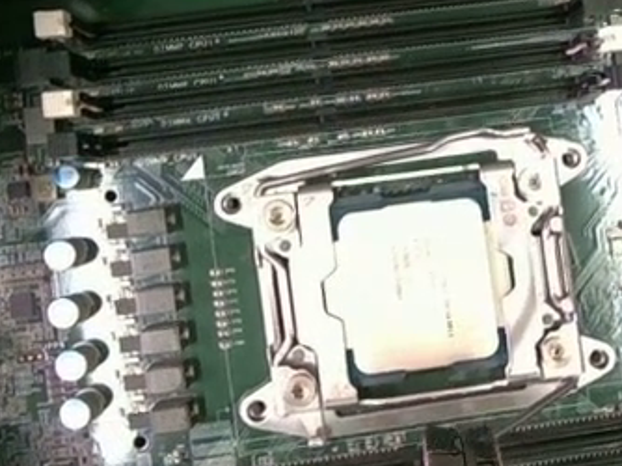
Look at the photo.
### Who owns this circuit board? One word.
Unknown

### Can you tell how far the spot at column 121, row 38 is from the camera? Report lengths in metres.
0.203 m.

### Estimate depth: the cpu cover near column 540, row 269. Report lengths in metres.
0.193 m.

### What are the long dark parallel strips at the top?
They are memory module slots on the board.

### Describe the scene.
This is a close view of a green computer circuit board. A shiny metal frame surrounds a bright square chip, with long dark slots running above it. A column of round, light-topped components stands on the left.

